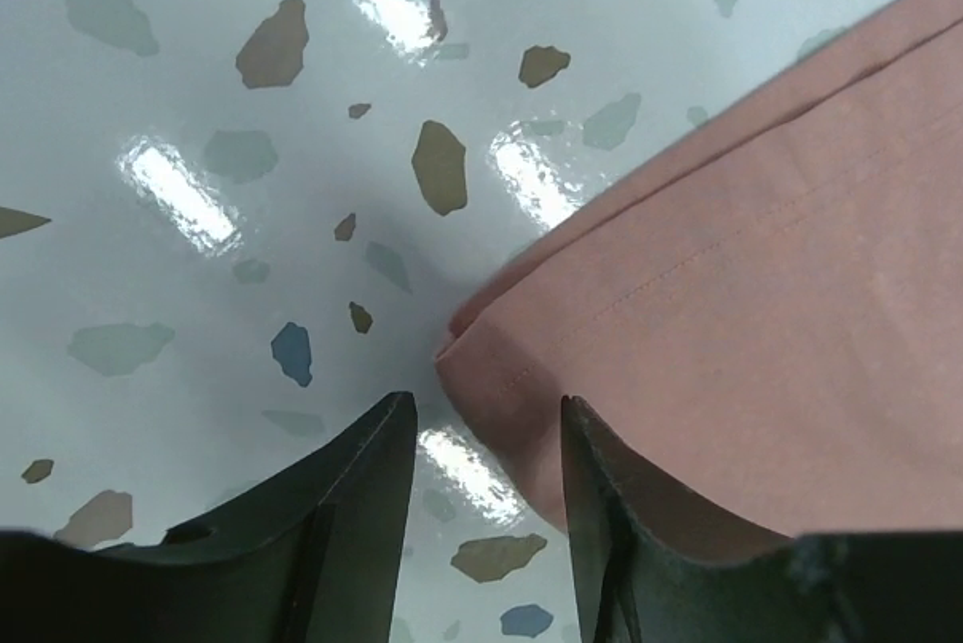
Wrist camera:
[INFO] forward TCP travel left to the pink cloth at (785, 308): 3.3 centimetres.
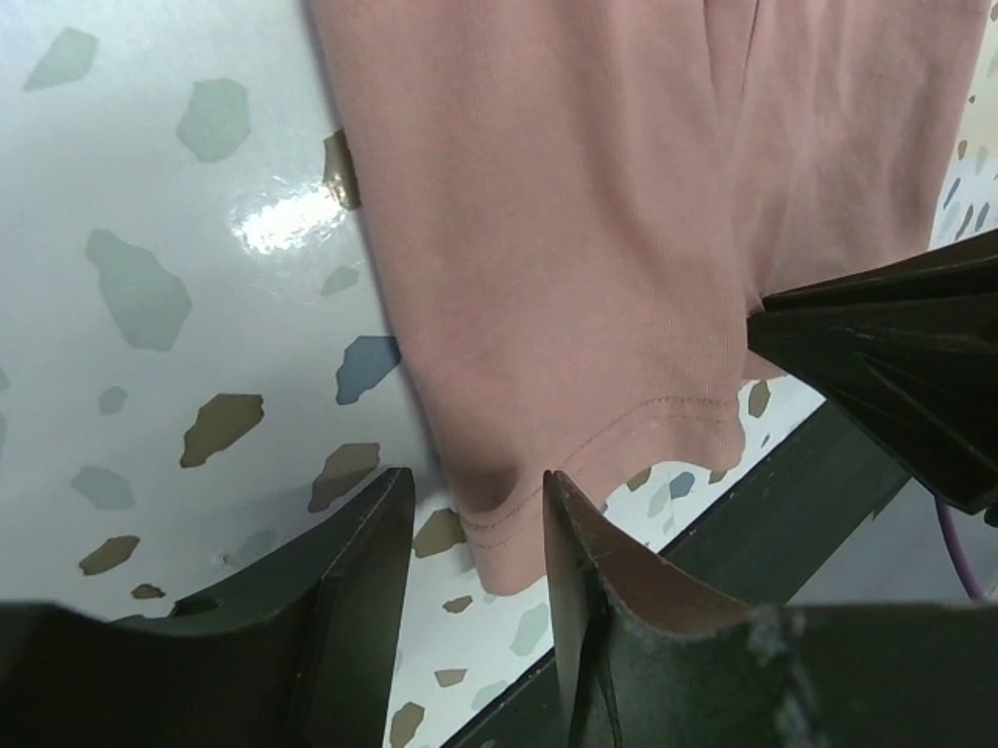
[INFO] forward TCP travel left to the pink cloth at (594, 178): 5.3 centimetres.
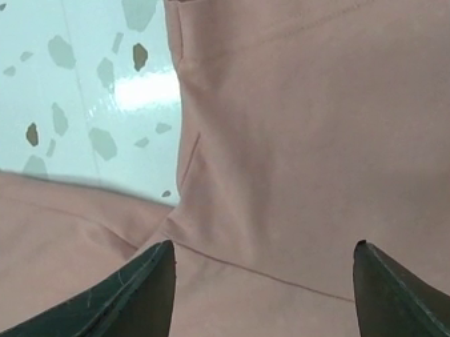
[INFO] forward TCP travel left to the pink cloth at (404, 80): 8.6 centimetres.
